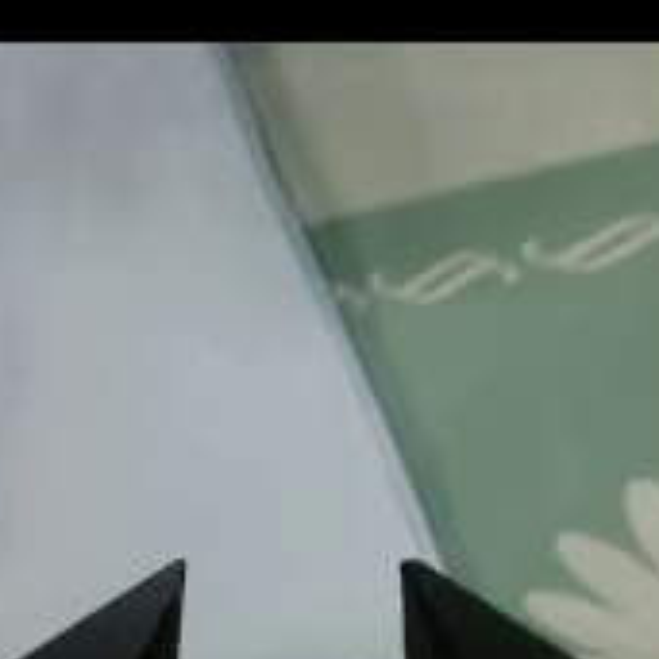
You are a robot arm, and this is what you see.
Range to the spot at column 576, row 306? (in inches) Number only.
7.9
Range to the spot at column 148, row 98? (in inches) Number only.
8.8
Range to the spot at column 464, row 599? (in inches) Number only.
6.6
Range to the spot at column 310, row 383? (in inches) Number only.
9.2
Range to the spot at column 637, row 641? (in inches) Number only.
8.7
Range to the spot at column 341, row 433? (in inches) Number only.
9.3
